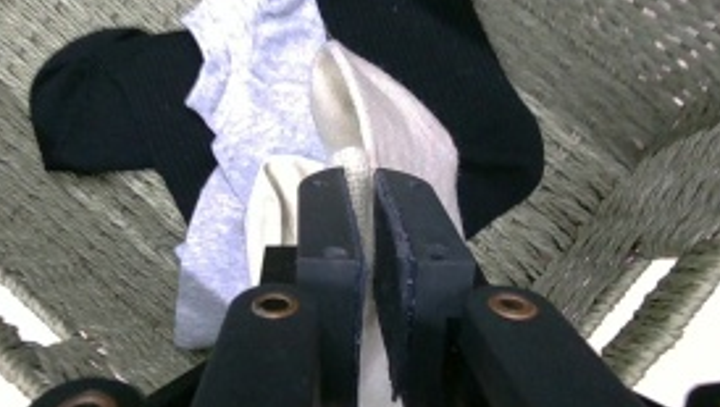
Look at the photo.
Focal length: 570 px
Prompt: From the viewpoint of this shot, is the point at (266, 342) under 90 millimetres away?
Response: Yes.

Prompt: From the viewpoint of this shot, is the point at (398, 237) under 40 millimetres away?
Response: No.

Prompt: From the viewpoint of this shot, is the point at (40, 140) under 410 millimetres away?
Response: Yes.

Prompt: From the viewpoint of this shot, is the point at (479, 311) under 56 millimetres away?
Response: No.

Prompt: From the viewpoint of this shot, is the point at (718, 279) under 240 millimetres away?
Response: Yes.

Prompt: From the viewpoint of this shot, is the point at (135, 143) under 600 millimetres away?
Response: Yes.

